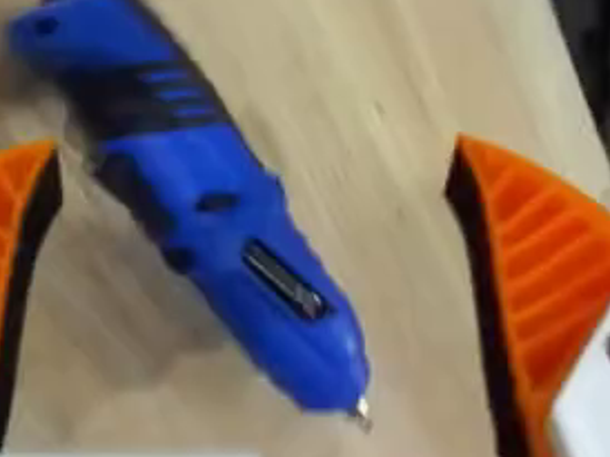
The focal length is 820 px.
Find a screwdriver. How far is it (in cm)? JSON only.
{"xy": [188, 212], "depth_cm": 27.8}
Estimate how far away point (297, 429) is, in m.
0.364
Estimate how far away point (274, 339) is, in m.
0.296
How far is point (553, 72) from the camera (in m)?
0.426
